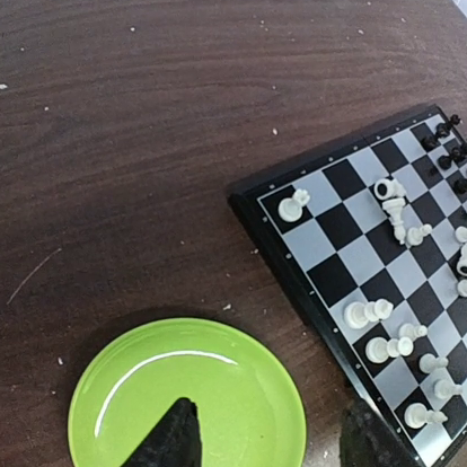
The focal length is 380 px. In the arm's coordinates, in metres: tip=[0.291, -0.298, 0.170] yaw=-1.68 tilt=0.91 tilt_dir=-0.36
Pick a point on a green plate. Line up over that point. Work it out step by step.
Green plate: at (205, 361)
Where the gripper would land: (196, 397)
Error right in the picture ≈ 0.004 m
Error up in the picture ≈ 0.025 m
Picture right, in the arm's axes = (cos(yaw), sin(yaw)) = (cos(-1.68), sin(-1.68)) = (-0.109, -0.994)
Picture up, in the arm's axes = (-sin(yaw), cos(yaw)) = (0.994, -0.109)
Move = error right × picture right + error up × picture up = 0.004 × (-0.109, -0.994) + 0.025 × (0.994, -0.109) = (0.024, -0.007) m
New position = tip + move = (0.291, -0.298) + (0.024, -0.007) = (0.315, -0.305) m
Length of the move = √(0.024² + (-0.007)²) = 0.025 m
Lined up to begin with (within 0.02 m)? 0.025 ≥ 0.02, so no
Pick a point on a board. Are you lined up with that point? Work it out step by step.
Board: at (338, 256)
Where the gripper would land: (196, 397)
Error right in the picture ≈ 0.098 m
Error up in the picture ≈ 0.104 m
Picture right, in the arm's axes = (cos(yaw), sin(yaw)) = (cos(-1.68), sin(-1.68)) = (-0.109, -0.994)
Picture up, in the arm's axes = (-sin(yaw), cos(yaw)) = (0.994, -0.109)
Move = error right × picture right + error up × picture up = 0.098 × (-0.109, -0.994) + 0.104 × (0.994, -0.109) = (0.093, -0.109) m
New position = tip + move = (0.291, -0.298) + (0.093, -0.109) = (0.384, -0.407) m
Length of the move = √(0.093² + (-0.109)²) = 0.143 m
Lined up (within 0.02 m)? 0.143 ≥ 0.02, so no
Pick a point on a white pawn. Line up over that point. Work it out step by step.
White pawn: at (291, 208)
Where the gripper would land: (196, 397)
Error right in the picture ≈ 0.058 m
Error up in the picture ≈ 0.137 m
Picture right, in the arm's axes = (cos(yaw), sin(yaw)) = (cos(-1.68), sin(-1.68)) = (-0.109, -0.994)
Picture up, in the arm's axes = (-sin(yaw), cos(yaw)) = (0.994, -0.109)
Move = error right × picture right + error up × picture up = 0.058 × (-0.109, -0.994) + 0.137 × (0.994, -0.109) = (0.130, -0.073) m
New position = tip + move = (0.291, -0.298) + (0.130, -0.073) = (0.421, -0.371) m
Length of the move = √(0.130² + (-0.073)²) = 0.149 m
Lined up to begin with (within 0.02 m)? 0.149 ≥ 0.02, so no
